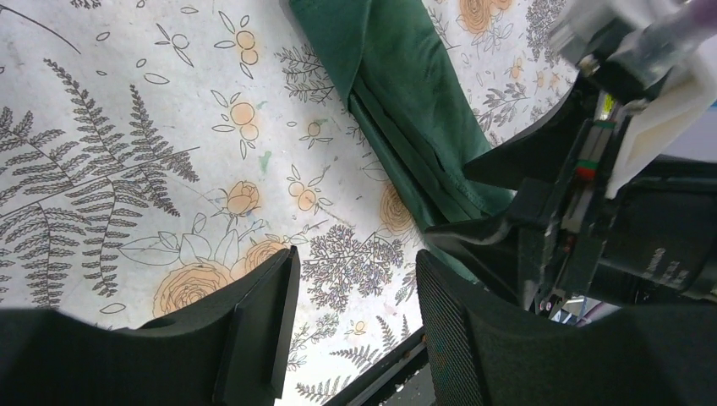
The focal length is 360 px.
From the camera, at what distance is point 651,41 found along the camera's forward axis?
0.102 meters

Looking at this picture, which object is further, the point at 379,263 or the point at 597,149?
the point at 379,263

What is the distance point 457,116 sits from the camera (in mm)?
264

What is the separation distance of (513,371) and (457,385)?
0.116 feet

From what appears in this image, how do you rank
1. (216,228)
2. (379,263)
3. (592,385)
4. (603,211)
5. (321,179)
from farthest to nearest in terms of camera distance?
(379,263) > (321,179) > (216,228) > (603,211) > (592,385)

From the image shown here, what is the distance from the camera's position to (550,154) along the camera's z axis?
8.30 inches

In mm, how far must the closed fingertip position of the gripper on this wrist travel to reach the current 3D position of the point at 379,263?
115

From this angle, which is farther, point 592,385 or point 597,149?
point 597,149

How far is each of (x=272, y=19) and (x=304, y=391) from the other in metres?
0.224

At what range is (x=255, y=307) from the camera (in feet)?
0.297

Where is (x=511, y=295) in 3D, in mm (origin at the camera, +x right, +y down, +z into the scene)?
(86, 50, 206)

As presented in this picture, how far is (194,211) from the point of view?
180mm

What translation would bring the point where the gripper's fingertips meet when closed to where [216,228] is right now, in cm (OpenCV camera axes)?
(-7.2, -0.7, 3.8)

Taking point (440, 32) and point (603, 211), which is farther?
point (440, 32)

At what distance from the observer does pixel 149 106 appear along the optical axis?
6.37 inches

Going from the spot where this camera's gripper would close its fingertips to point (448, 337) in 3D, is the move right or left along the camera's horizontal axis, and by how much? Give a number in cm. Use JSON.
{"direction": "right", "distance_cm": 2.5}

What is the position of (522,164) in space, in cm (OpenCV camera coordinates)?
(10.3, -2.7, 23.0)

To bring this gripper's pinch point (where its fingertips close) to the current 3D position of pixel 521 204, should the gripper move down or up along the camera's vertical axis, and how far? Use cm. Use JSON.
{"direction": "up", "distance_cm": 2.0}

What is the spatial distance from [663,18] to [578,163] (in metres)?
0.056

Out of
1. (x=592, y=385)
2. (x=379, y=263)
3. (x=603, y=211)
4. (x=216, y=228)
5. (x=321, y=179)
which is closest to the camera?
(x=592, y=385)

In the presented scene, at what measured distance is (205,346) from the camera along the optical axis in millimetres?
62

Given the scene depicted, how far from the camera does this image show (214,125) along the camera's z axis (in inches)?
7.09

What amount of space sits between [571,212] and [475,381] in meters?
0.098

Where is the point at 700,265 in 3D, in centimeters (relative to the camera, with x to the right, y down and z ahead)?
(13.4, 2.3, 14.2)

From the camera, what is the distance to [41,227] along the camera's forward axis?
14.5 centimetres

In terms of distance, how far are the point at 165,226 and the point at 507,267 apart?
17.9cm

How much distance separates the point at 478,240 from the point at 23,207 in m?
0.199
